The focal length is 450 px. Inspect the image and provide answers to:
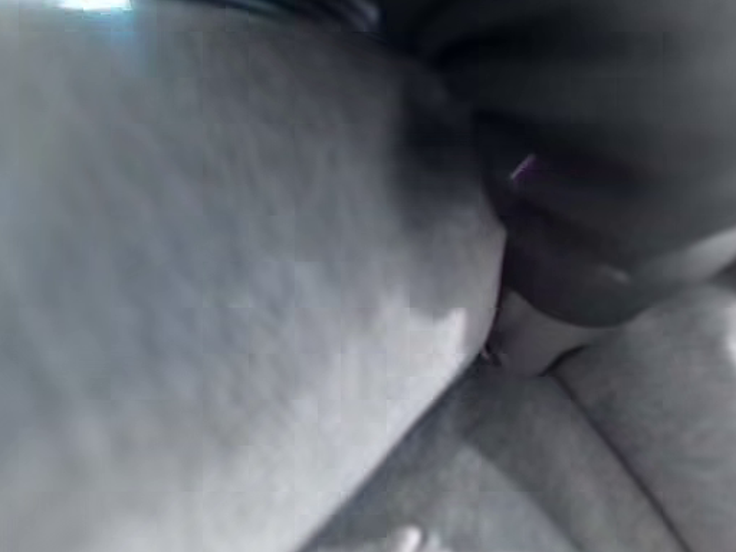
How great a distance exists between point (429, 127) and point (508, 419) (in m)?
0.055

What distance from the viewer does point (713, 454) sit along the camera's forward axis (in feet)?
0.221

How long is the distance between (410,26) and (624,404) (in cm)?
7.1

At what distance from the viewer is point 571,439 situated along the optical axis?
8.0 cm

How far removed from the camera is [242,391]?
2.21 inches

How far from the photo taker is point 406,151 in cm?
6.7

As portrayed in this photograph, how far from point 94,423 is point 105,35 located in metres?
0.039

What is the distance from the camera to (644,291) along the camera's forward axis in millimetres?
68

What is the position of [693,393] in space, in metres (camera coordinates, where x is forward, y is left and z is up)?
(0.070, -0.054, -0.019)

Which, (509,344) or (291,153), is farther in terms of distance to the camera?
(509,344)

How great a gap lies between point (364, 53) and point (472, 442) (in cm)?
6.8

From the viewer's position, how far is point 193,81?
0.175 ft

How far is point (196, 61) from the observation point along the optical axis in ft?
0.177

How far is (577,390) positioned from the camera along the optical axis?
85 mm

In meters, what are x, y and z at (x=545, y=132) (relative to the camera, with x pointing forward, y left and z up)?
(0.059, -0.023, 0.019)

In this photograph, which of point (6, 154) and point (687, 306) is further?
point (687, 306)

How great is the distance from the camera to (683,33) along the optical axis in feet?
0.151

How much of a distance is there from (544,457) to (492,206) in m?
0.048

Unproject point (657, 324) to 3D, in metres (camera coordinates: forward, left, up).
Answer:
(0.076, -0.051, -0.008)

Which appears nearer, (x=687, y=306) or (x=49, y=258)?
(x=49, y=258)
